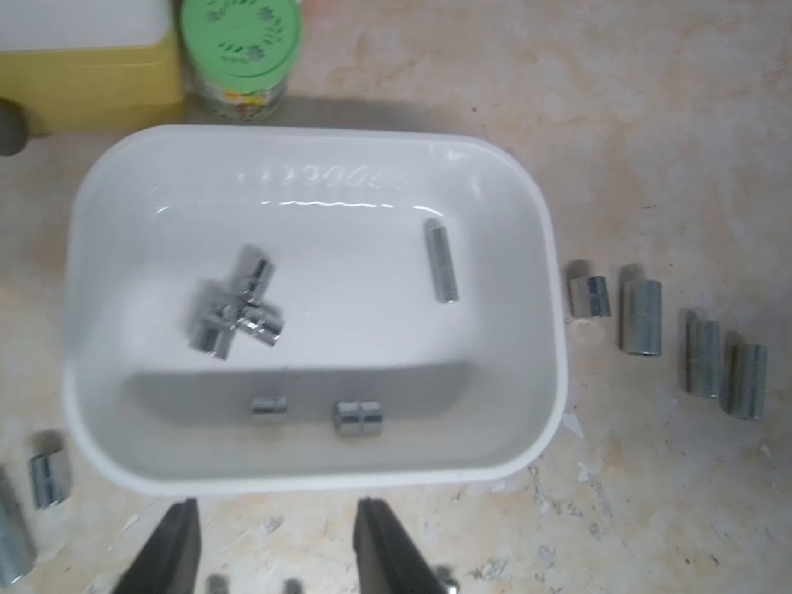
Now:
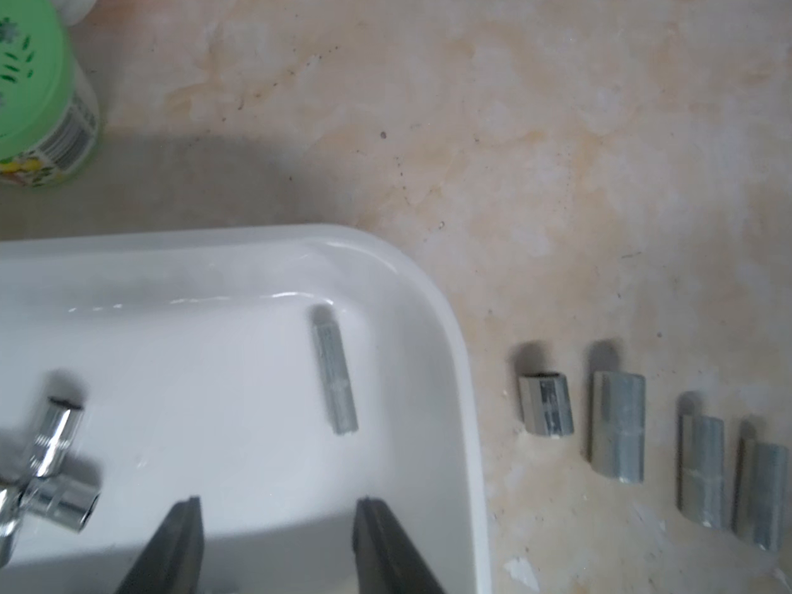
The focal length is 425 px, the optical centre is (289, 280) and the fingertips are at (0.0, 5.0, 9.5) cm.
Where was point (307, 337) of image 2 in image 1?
[421, 238]
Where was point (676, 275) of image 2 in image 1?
[682, 224]
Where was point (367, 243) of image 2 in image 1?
[486, 147]
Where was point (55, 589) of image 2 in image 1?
[246, 391]
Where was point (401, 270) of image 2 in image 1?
[511, 166]
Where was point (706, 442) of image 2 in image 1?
[707, 338]
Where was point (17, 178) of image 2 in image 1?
[242, 111]
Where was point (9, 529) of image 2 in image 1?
[231, 333]
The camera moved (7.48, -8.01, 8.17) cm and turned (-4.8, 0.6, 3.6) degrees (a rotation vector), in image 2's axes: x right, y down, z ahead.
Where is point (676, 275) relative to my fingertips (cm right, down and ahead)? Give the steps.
In image 1: (682, 224)
Lens distortion: small
Without the rotation = (682, 224) rotated by (4.8, -0.6, -3.6) degrees = (675, 163)
Parallax in y = 163 - 275 = -112 px
Pixels from centre = 163 - 280 = -117 px
Depth = (focal length * move down - pixels from centre * move ahead) / parallax = (425 * (-8.01) - (-117) * 8.17) / (-112) = (-3404.25 - (-955.89)) / (-112) = -2448.36 / (-112) = 21.9 cm
Right of the camera ~ 20.1 cm
Down from the camera ~ -0.3 cm
From the fingertips = (right, down, depth) - fingertips = (20.1, -0.3, 21.9) - (0.0, 5.0, 9.5) = (20.1, -5.3, 12.4) cm
Is that point where the fingertips would close? no
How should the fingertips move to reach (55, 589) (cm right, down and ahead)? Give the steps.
In image 1: (246, 391)
Lens distortion: small
Without the rotation = (246, 391) rotated by (4.8, -0.6, -3.6) degrees = (248, 356)
Parallax in y = 356 - 589 = -233 px
Pixels from centre = 356 - 280 = 76 px
Depth = (focal length * move down - pixels from centre * move ahead) / parallax = (425 * (-8.01) - 76 * 8.17) / (-233) = (-3404.25 - 620.92) / (-233) = -4025.17 / (-233) = 17.3 cm
Right of the camera ~ -9.5 cm
Down from the camera ~ 11.8 cm
From the fingertips = (right, down, depth) - fingertips = (-9.5, 11.8, 17.3) - (0.0, 5.0, 9.5) = (-9.5, 6.8, 7.8) cm
Is that point where the fingertips would close? no
